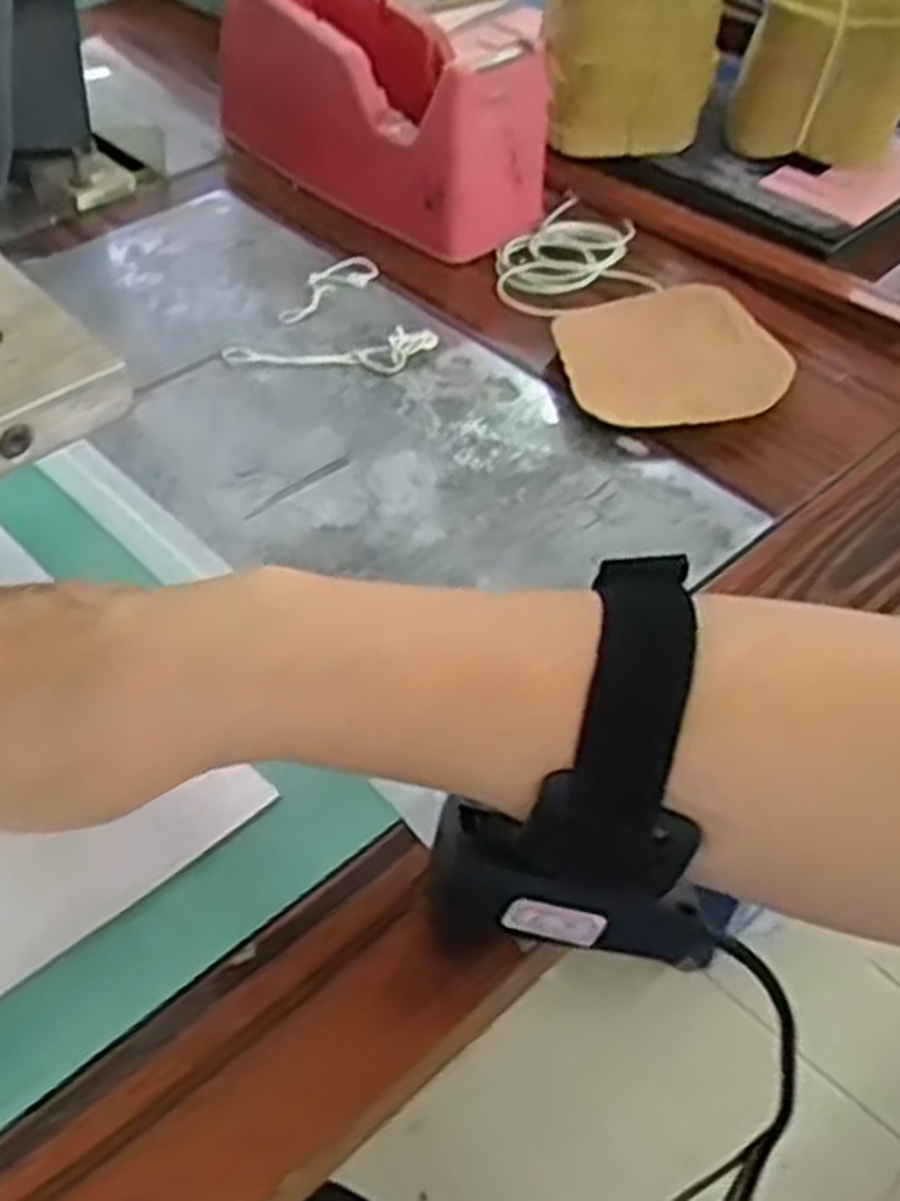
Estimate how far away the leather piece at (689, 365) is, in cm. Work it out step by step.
Edge pixels: (570, 391), (786, 348)
Physical size ~ 9.5 cm
Size in pixels = sqrt((786 - 570)**2 + (391 - 348)**2) = 220 px
Focal length ~ 1160 px
Distance from the camera = focal length * physical size / size in pixels = 1160 * 9.5 / 220 = 50.1 cm
